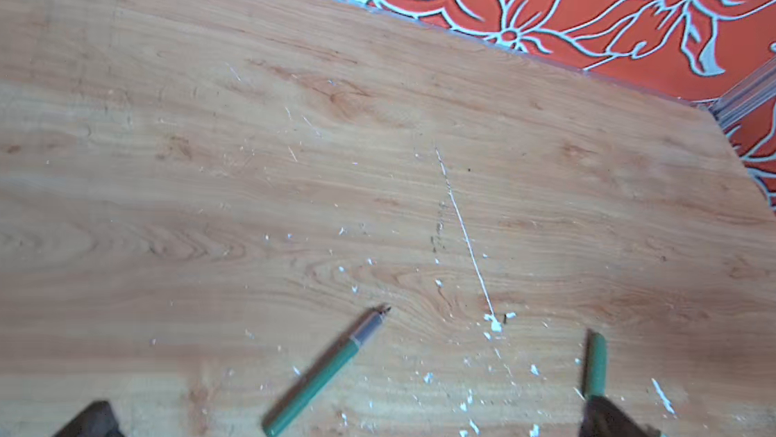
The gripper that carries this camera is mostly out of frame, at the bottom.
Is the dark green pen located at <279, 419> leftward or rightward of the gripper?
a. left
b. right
a.

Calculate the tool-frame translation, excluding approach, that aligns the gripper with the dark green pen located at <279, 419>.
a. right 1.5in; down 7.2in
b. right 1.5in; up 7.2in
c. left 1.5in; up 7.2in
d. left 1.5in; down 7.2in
d.

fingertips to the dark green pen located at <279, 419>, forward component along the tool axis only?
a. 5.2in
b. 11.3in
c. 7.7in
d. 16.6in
a.

